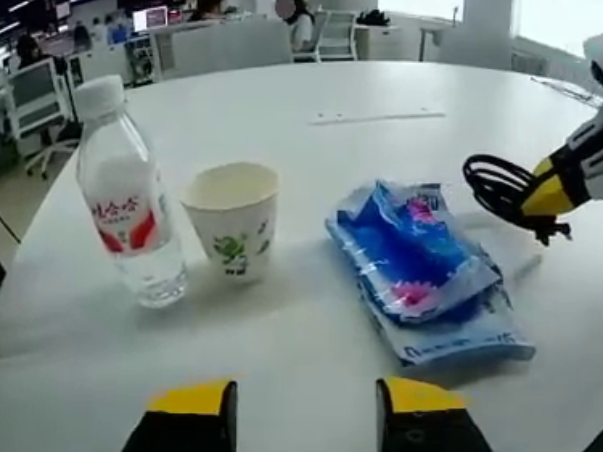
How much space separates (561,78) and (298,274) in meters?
2.85

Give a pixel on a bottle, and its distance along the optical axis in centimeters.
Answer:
(131, 198), 19.4 centimeters

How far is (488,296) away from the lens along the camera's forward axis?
0.795 feet

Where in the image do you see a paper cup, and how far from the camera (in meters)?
[233,221], 0.230 meters

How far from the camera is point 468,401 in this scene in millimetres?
182

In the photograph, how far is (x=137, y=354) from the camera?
0.714 feet

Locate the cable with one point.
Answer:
[504,185]

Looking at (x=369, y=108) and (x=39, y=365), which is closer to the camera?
(x=39, y=365)

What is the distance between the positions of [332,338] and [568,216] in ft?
1.18

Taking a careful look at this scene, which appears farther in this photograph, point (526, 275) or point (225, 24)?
point (225, 24)

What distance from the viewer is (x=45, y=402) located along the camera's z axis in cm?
17.3

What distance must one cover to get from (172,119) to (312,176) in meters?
0.39

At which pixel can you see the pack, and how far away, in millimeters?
[428,271], 242 millimeters

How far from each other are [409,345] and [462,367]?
47 millimetres

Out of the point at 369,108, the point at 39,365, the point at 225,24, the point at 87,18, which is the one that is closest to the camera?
the point at 39,365

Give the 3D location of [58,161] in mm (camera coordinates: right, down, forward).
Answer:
(-2213, -598, 2480)

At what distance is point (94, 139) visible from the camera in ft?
0.58

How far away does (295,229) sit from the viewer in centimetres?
33.5

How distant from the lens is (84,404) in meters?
0.18

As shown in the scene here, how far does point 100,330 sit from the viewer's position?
0.764 ft

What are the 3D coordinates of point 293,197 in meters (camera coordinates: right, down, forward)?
(-0.009, -0.033, 0.382)
